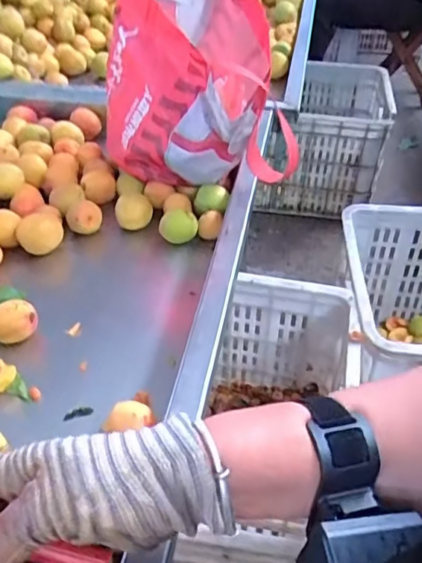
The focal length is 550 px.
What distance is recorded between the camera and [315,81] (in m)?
1.291

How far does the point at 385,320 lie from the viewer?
3.495ft

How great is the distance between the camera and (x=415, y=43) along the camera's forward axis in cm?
146.9

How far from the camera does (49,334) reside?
553 millimetres

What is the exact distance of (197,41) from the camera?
0.715 m

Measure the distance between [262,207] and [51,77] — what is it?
1.832 ft

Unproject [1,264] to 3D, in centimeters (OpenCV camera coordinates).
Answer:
(-23.6, -1.9, 61.8)

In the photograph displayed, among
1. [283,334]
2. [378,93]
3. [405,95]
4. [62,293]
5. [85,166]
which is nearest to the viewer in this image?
[62,293]

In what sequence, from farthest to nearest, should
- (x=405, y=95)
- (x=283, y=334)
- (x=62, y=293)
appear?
(x=405, y=95)
(x=283, y=334)
(x=62, y=293)

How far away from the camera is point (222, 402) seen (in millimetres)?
908

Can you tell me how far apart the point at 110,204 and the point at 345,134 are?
64.0 centimetres

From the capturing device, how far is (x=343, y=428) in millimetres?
305

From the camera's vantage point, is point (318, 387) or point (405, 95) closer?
point (318, 387)

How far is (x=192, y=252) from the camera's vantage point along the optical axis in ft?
2.131

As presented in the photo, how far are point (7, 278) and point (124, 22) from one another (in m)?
0.324

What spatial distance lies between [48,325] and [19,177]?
220 millimetres

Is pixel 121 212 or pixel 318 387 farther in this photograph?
pixel 318 387

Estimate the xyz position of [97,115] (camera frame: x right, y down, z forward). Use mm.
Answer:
(-171, -250, 829)

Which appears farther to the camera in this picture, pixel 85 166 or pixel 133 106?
pixel 85 166

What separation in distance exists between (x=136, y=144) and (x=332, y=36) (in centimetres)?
106.6

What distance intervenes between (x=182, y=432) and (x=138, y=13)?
505 mm

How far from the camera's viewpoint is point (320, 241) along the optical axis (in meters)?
1.227

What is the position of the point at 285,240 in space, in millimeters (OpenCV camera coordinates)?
(174, -96, 1268)
